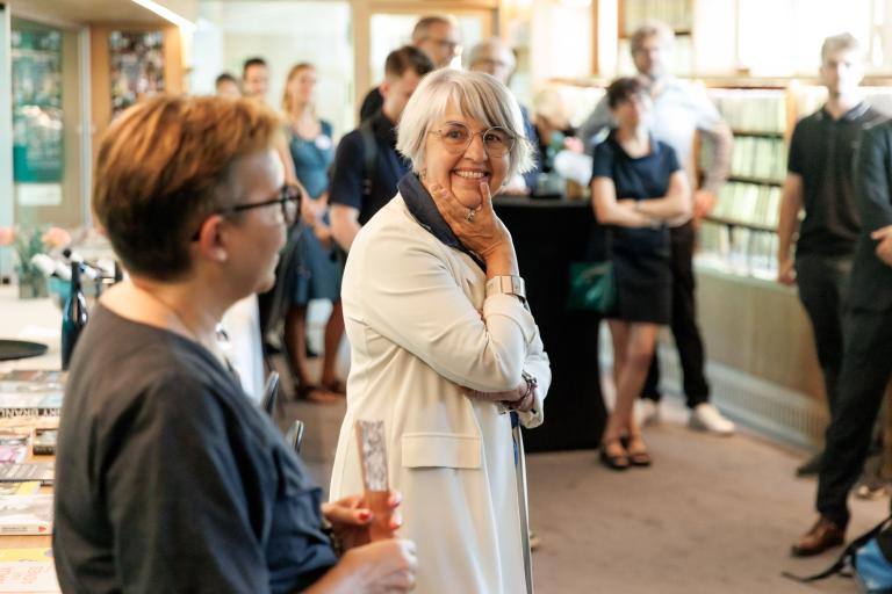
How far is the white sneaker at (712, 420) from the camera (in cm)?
707.4
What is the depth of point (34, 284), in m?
5.164
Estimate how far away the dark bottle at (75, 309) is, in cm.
399.6
